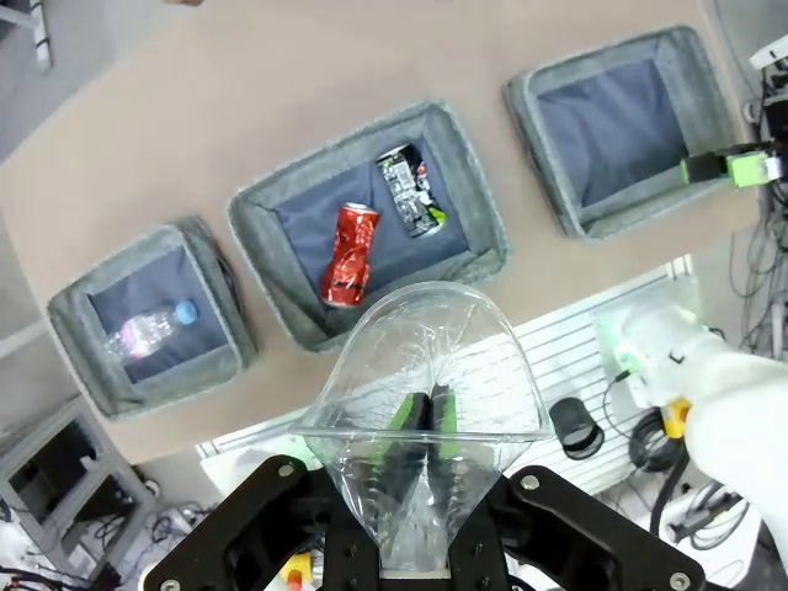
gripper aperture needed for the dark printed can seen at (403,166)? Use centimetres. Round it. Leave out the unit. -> 5
